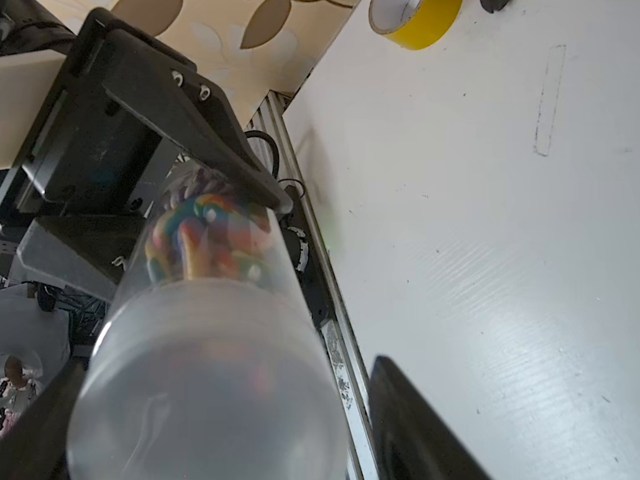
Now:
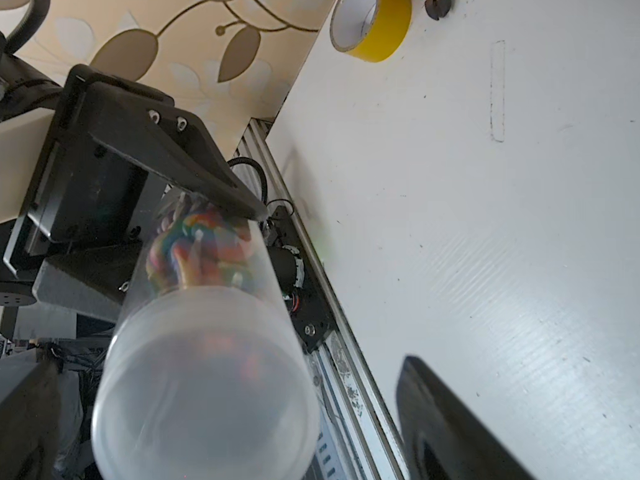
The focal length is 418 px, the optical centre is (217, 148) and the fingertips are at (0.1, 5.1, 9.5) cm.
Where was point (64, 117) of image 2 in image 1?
[76, 64]
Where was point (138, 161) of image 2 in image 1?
[154, 125]
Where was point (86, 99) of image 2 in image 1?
[103, 48]
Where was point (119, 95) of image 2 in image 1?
[142, 48]
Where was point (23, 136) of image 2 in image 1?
[28, 76]
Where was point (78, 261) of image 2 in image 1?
[72, 227]
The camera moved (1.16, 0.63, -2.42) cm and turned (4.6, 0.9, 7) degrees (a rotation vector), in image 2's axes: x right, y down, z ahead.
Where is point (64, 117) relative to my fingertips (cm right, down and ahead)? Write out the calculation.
Same point in image 1: (76, 64)
Lens distortion: small
With the camera's turn undone = (76, 64) rotated by (-4.6, -0.9, -7) degrees = (63, 116)
Parallax in x = 63 - 64 = -1 px, too small to triangulate
Depth ≈ 18.4 cm
Right of the camera = (x - centre x) × depth / focal length = (64 - 217) × 18.4 / 418 = -6.7 cm
Down from the camera = (y - centre y) × depth / focal length = (117 - 148) × 18.4 / 418 = -1.4 cm
Offset = (right, down, depth) - fingertips = (-6.7, -1.4, 18.4) - (0.1, 5.1, 9.5) = (-6.8, -6.5, 8.9) cm
If I closed now, would that point be between the fingertips? no
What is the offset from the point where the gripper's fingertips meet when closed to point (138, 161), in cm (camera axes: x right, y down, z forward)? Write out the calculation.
Same point in image 1: (154, 125)
Lens distortion: small
With the camera's turn undone = (154, 125) rotated by (-4.6, -0.9, -7) degrees = (147, 167)
Parallax in x = 147 - 138 = 9 px, too small to triangulate
Depth ≈ 16.7 cm
Right of the camera = (x - centre x) × depth / focal length = (138 - 217) × 16.7 / 418 = -3.2 cm
Down from the camera = (y - centre y) × depth / focal length = (161 - 148) × 16.7 / 418 = 0.5 cm
Offset = (right, down, depth) - fingertips = (-3.2, 0.5, 16.7) - (0.1, 5.1, 9.5) = (-3.3, -4.6, 7.2) cm
If I closed now, would that point be between the fingertips? no
